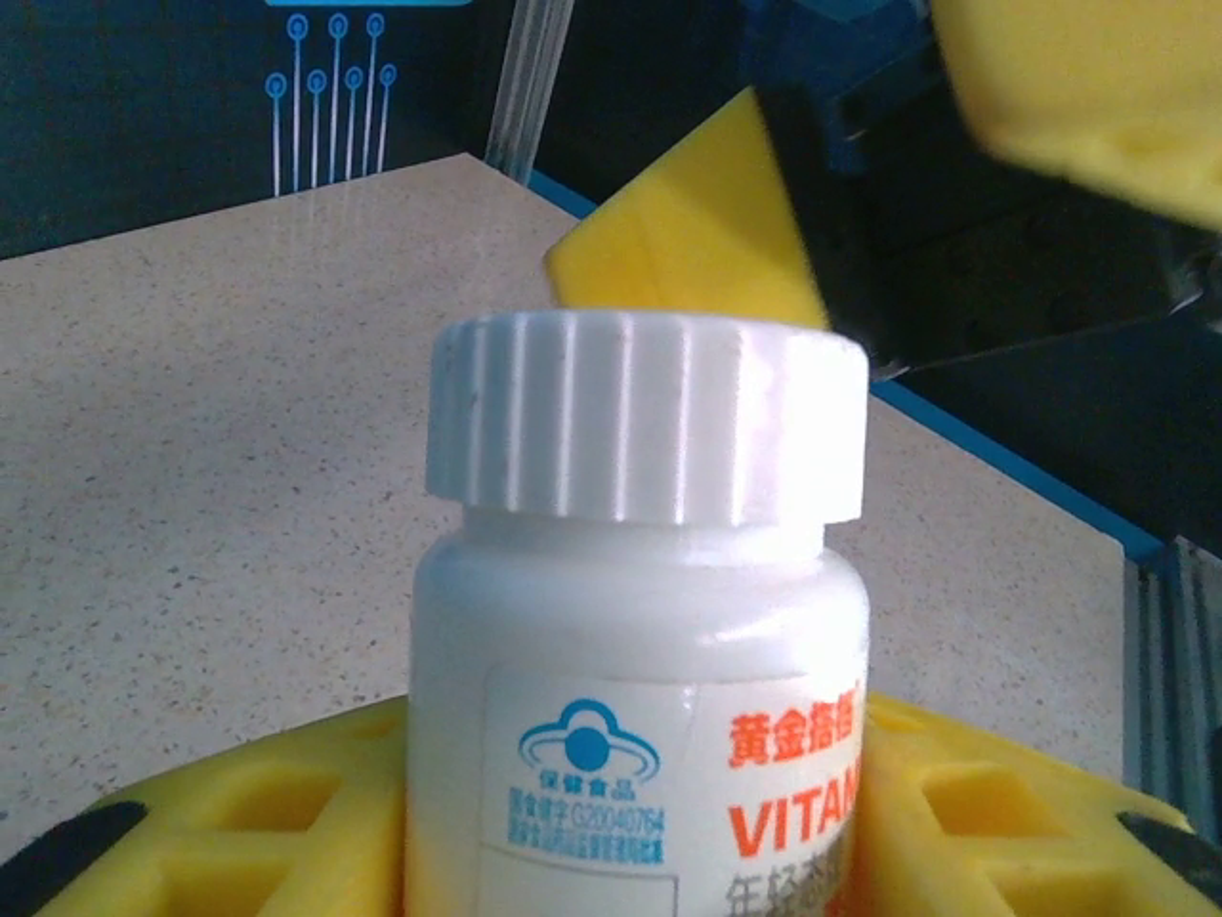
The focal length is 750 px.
true distance the ribbed white cap located at 659,419 to the white pill bottle located at 642,629: 1.5cm.
the ribbed white cap estimated length: 3.7cm.
object width the ribbed white cap: 1.5cm.
lens-to-white pill bottle distance: 5.3cm.
